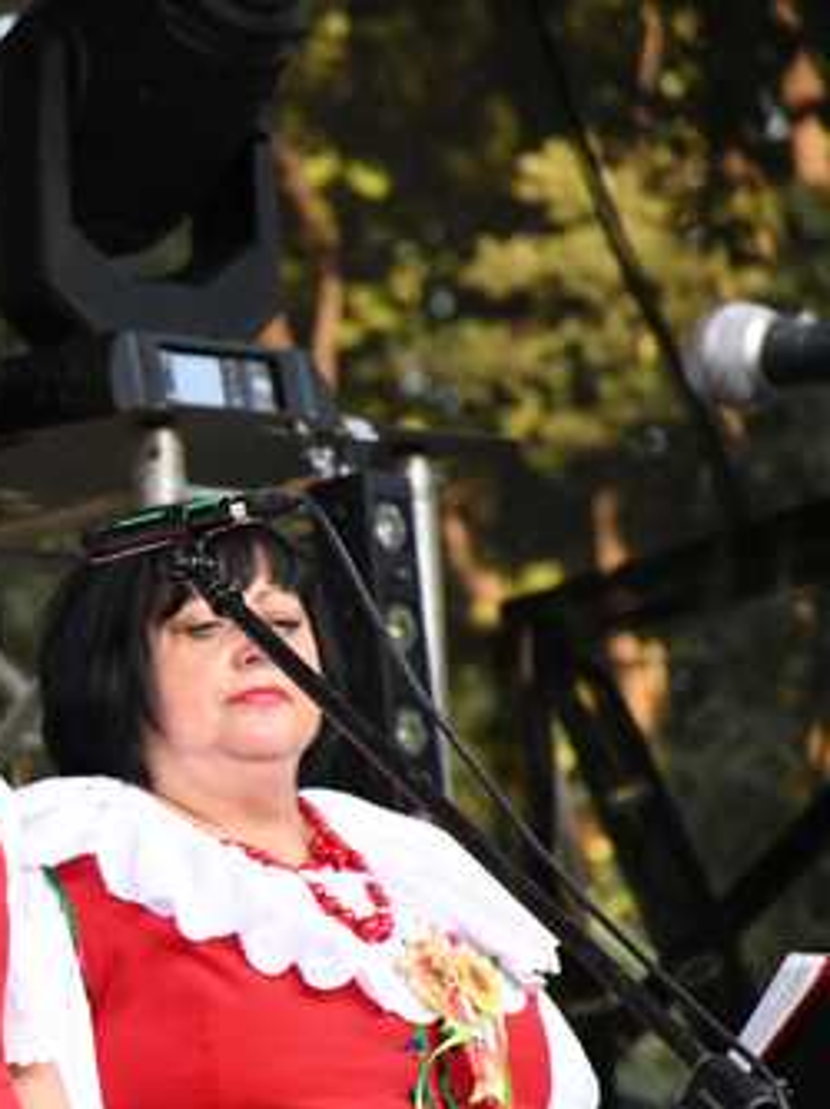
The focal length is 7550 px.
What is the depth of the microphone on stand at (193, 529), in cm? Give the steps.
Opposite edges: (84, 551), (305, 495)
Actual size ≈ 19.9 cm
Size in the image = √((305 − 84)² + (551 − 495)²) = 228 px
Distance from the camera = focal length × actual size / size in the image = 7550 × 19.9 / 228 = 659.0 cm
